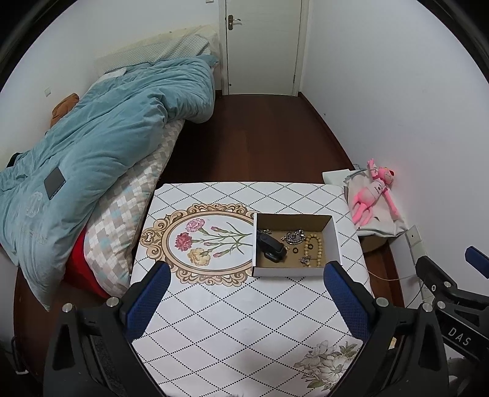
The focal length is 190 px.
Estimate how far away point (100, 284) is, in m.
0.377
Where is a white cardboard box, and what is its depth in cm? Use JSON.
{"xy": [293, 271], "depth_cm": 34.1}
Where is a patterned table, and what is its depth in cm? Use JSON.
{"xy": [232, 314], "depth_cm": 33.5}
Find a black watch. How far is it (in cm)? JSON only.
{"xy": [270, 247], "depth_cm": 37.5}
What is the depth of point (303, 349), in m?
0.287
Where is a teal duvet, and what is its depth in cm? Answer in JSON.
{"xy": [101, 137], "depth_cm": 41.0}
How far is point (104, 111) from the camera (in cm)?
72.9
